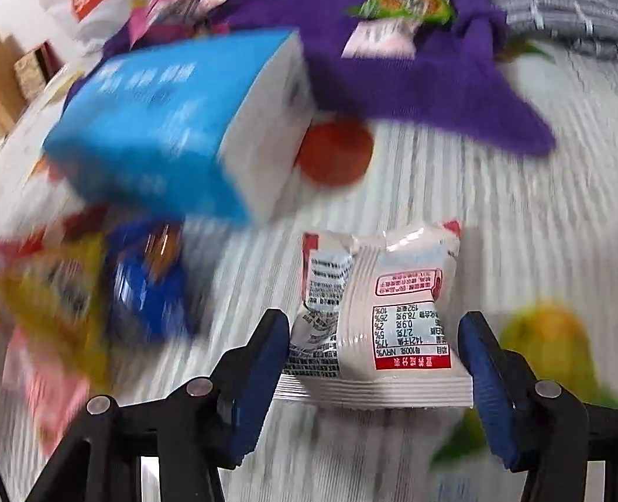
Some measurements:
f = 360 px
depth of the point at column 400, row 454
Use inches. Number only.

4.2

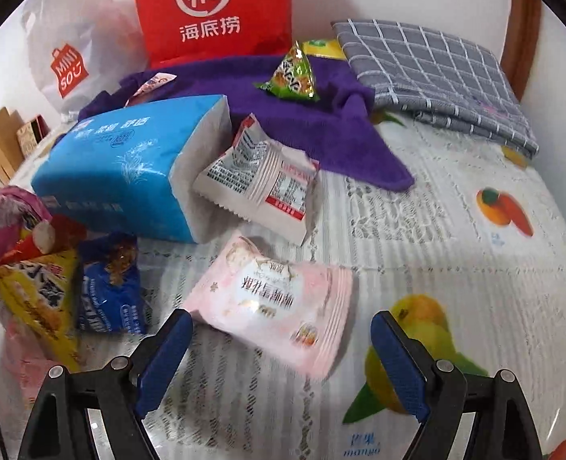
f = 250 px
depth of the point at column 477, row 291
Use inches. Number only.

4.6

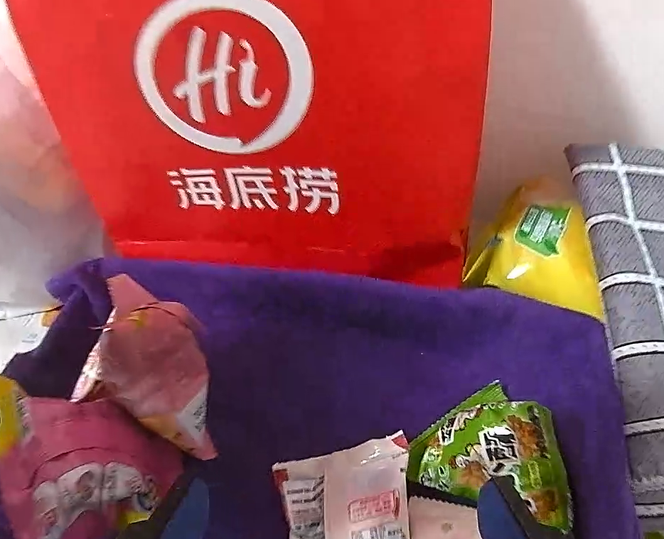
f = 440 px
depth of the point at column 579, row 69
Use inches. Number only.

9.8

